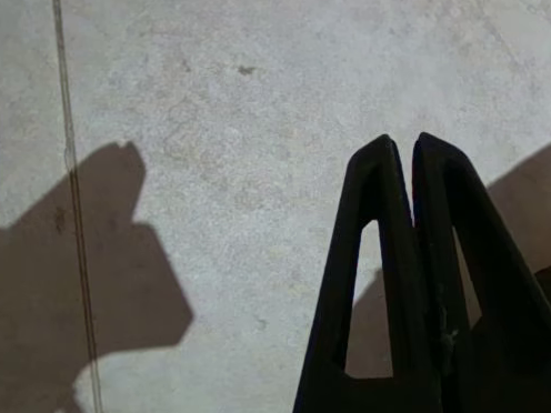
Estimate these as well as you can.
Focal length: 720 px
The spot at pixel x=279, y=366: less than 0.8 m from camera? yes
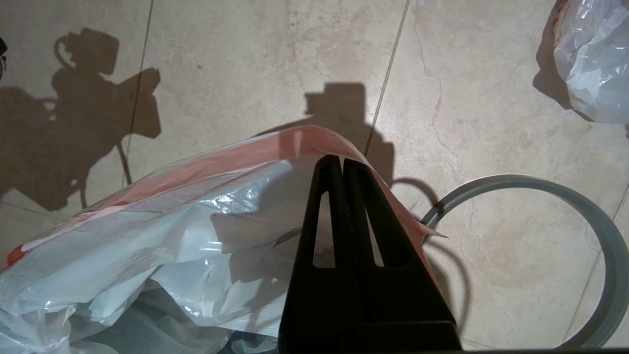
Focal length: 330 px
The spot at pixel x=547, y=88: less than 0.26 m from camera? no
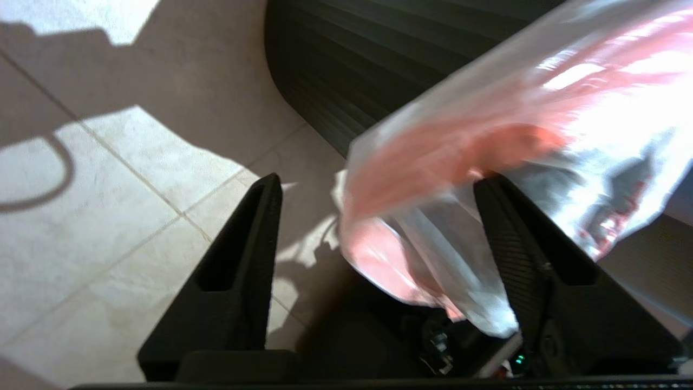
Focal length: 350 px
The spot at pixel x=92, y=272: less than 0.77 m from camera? yes
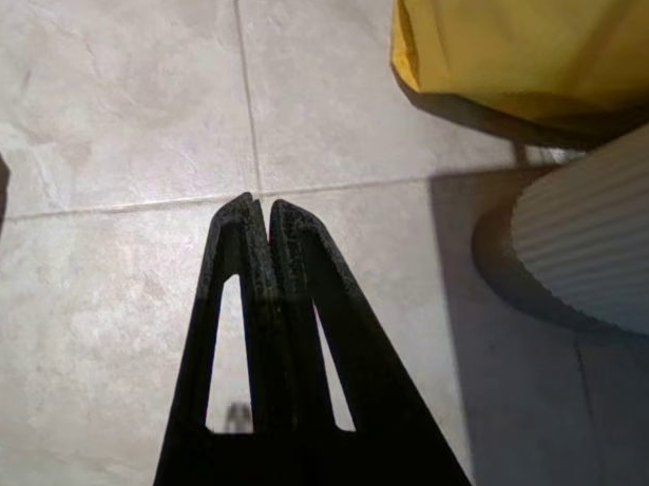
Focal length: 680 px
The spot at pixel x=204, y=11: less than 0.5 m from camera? no
